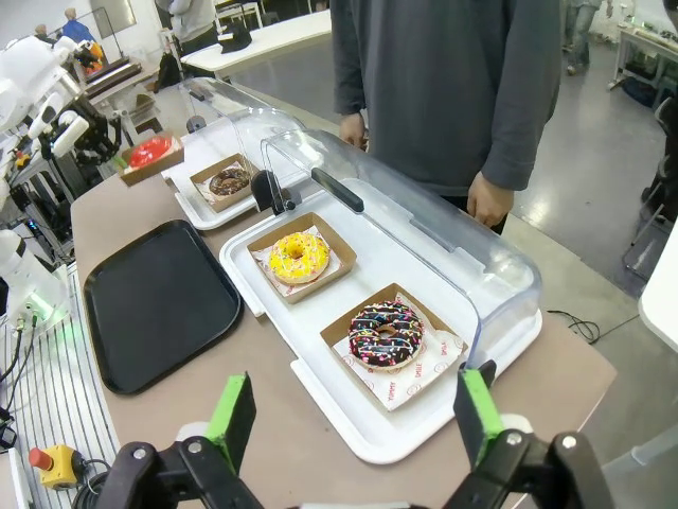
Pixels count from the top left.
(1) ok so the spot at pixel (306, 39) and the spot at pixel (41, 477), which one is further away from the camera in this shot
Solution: the spot at pixel (306, 39)
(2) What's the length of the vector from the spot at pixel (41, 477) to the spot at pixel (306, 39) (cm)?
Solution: approximately 201.2 cm
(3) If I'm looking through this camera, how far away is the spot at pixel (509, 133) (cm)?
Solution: approximately 50.8 cm
